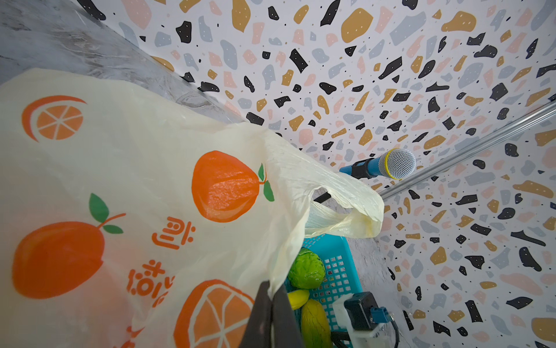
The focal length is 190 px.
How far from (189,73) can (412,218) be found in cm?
90.9

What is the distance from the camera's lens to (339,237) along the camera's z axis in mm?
399

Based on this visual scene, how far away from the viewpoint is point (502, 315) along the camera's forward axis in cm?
54.3

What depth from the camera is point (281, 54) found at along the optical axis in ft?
1.519

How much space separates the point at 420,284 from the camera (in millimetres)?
695

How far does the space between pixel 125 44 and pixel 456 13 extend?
2.292ft

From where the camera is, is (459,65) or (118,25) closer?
(118,25)

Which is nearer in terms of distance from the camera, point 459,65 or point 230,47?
point 230,47

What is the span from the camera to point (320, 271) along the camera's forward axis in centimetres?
35.5

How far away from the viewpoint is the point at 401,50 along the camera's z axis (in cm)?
46.8

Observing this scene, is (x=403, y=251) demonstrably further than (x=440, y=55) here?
Yes

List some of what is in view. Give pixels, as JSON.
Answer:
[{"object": "pale-yellow plastic bag", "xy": [120, 180]}]

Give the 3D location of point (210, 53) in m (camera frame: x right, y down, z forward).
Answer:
(-0.152, -0.283, 0.455)

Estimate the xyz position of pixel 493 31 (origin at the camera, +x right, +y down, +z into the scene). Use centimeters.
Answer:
(49.6, -32.3, 44.4)

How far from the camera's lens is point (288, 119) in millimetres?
597

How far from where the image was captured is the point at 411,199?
2.650ft

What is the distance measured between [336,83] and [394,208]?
0.593 metres

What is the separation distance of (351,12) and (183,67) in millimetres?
397
